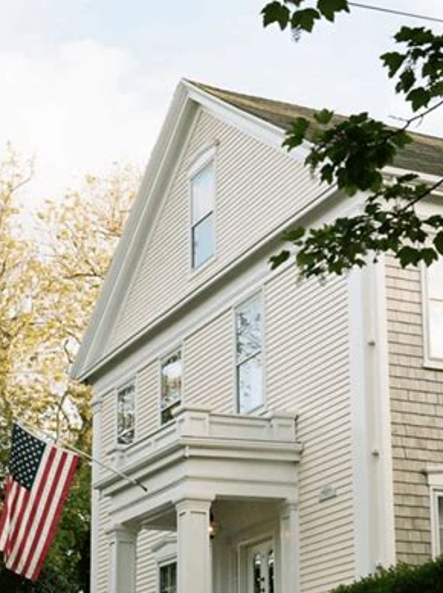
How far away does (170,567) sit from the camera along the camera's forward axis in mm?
20934

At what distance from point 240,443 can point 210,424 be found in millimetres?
454

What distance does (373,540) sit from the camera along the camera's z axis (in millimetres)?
15514

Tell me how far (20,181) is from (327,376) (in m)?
20.3

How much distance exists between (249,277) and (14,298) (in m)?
17.0

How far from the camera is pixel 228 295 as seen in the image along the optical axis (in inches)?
795

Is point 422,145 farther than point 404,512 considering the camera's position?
Yes

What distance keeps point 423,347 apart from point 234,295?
13.2 feet

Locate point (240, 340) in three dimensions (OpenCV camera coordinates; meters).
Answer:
(0.28, 0.63, 19.74)

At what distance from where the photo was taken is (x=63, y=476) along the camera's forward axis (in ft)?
59.4

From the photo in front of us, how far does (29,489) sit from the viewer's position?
18.5 m

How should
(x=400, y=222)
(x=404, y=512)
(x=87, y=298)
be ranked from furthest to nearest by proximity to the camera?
(x=87, y=298), (x=404, y=512), (x=400, y=222)

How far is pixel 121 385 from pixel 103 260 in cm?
1323

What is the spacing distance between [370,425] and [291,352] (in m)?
2.47

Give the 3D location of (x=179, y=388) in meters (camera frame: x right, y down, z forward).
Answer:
(-0.67, 1.48, 21.67)

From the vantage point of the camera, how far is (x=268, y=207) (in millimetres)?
19301

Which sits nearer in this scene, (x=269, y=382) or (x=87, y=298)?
(x=269, y=382)

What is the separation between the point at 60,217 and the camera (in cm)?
3726

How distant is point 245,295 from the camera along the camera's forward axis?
19599mm

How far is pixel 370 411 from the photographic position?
631 inches

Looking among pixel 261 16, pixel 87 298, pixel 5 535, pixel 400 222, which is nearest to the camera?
pixel 261 16

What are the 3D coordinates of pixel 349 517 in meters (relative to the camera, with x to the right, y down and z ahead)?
(1.52, 2.63, 16.01)

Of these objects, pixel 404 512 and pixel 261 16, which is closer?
pixel 261 16
